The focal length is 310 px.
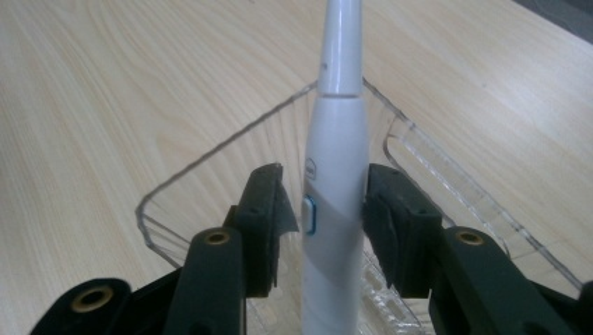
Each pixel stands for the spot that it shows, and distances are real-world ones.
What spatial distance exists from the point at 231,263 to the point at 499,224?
0.20 m

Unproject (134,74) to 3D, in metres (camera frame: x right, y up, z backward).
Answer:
(-0.143, 0.082, -0.268)

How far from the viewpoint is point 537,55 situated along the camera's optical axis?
267 mm

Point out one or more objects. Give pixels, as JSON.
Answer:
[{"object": "clear plastic rectangular holder", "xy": [210, 158]}]

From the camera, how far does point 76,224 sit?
20.7cm

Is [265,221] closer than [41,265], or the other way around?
[265,221]

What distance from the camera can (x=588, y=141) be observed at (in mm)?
226

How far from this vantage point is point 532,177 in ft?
0.70

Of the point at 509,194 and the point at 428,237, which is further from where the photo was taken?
the point at 509,194

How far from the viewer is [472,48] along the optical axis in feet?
0.90

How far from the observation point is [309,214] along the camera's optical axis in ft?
0.29

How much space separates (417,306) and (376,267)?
1.22 inches

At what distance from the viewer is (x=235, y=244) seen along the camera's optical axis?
0.07 meters

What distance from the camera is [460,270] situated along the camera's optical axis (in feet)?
0.20

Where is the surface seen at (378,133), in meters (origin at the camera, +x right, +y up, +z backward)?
(0.064, 0.026, -0.236)

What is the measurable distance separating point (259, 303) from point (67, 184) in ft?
0.54

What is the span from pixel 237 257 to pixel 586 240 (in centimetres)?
23.9

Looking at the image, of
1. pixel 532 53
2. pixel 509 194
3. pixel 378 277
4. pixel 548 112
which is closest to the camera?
pixel 378 277
